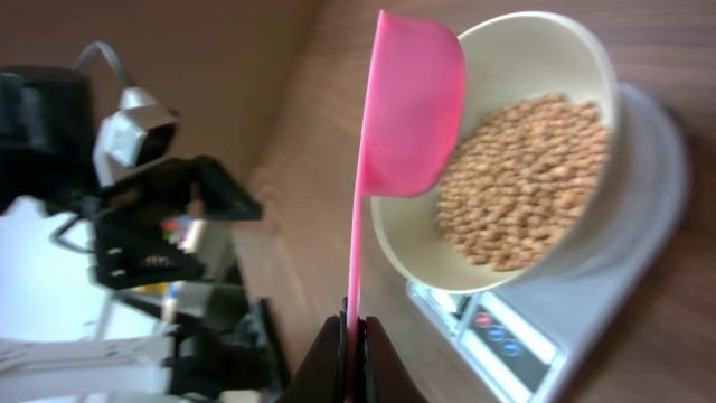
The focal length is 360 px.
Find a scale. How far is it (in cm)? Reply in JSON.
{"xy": [523, 329], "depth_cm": 24.3}
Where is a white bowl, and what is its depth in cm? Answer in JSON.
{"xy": [535, 56], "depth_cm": 22.1}
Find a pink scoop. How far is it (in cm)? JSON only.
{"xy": [416, 76], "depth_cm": 11.6}
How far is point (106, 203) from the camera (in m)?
0.28
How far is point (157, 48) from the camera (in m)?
0.78
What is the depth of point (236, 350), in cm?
54.1
